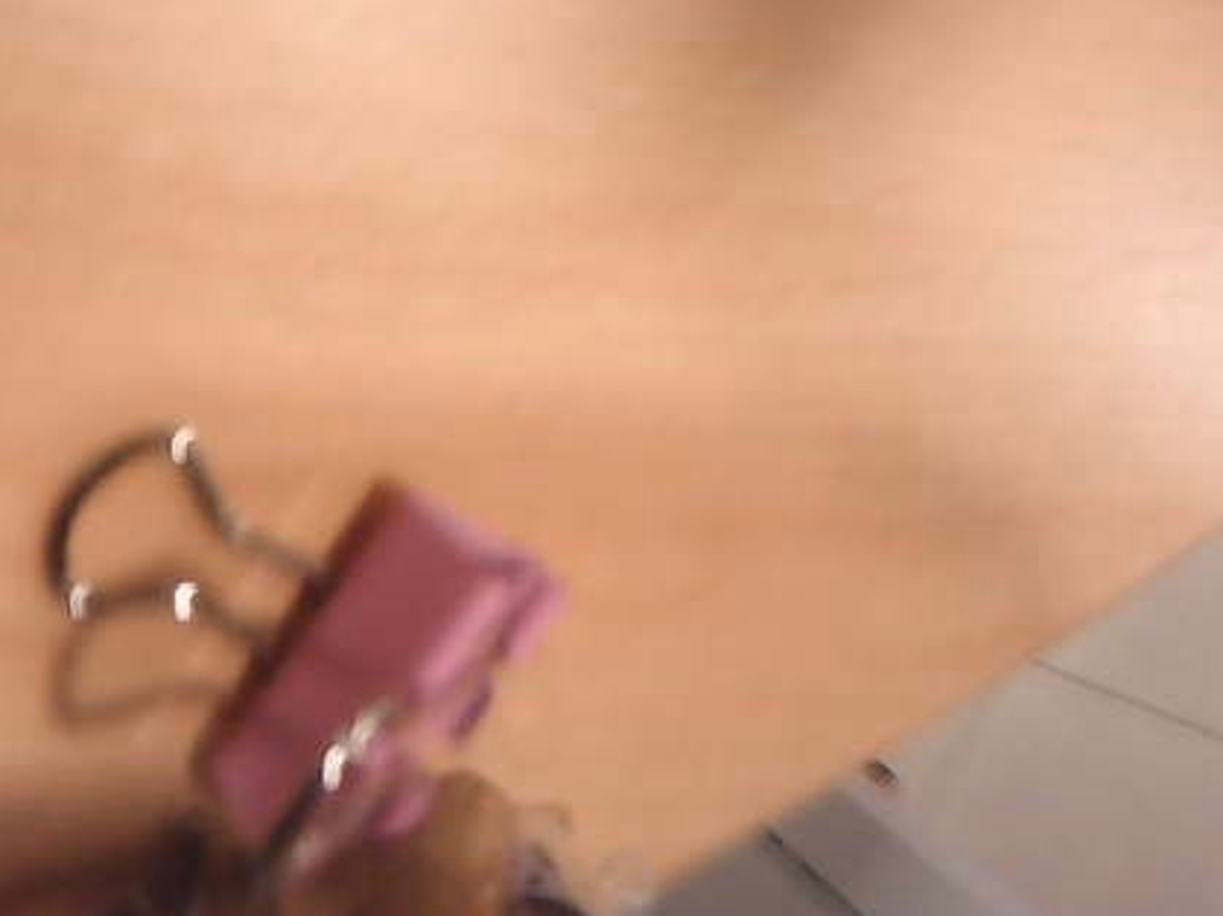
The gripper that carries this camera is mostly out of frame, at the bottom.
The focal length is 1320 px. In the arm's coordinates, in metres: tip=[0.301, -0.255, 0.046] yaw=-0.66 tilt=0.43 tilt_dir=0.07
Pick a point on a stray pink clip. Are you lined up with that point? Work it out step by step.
Stray pink clip: pixel (377, 651)
Spot straight below the gripper: (320, 799)
Gap right in the picture ≈ 0.004 m
Gap up in the picture ≈ 0.013 m
Picture right, in the arm's axes = (cos(yaw), sin(yaw)) = (cos(-0.66), sin(-0.66)) = (0.790, -0.613)
Picture up, in the arm's axes = (-sin(yaw), cos(yaw)) = (0.613, 0.790)
Move = gap right * picture right + gap up * picture up = 0.004 * (0.790, -0.613) + 0.013 * (0.613, 0.790) = (0.011, 0.008) m
Goal = tip + move = (0.301, -0.255) + (0.011, 0.008) = (0.312, -0.247) m
Distance to move = sqrt(0.011^2 + 0.008^2) = 0.014 m
Lined up (within 0.02 m)? 0.014 < 0.02, so yes
